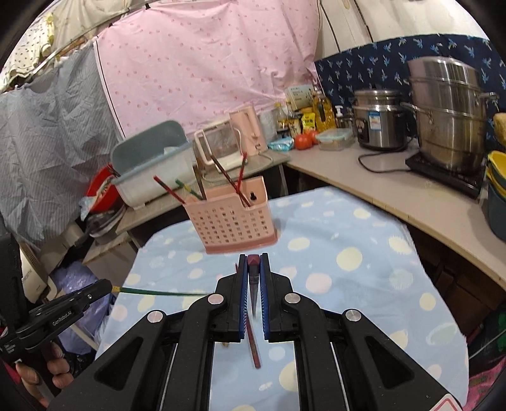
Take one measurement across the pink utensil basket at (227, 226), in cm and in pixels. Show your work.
True size ≈ 15.9 cm
Edges: (222, 186), (237, 251)
Size in the image = sqrt((237 - 222)^2 + (251 - 186)^2) = 67 px
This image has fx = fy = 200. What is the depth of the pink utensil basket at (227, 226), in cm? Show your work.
Distance from the camera = focal length * true size / size in the image = 200 * 15.9 / 67 = 47.5 cm
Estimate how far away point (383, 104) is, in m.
0.547
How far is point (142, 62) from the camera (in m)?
0.676
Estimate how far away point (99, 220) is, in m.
0.727
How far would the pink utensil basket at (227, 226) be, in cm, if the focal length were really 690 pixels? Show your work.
Distance from the camera = focal length * true size / size in the image = 690 * 15.9 / 67 = 163.7 cm
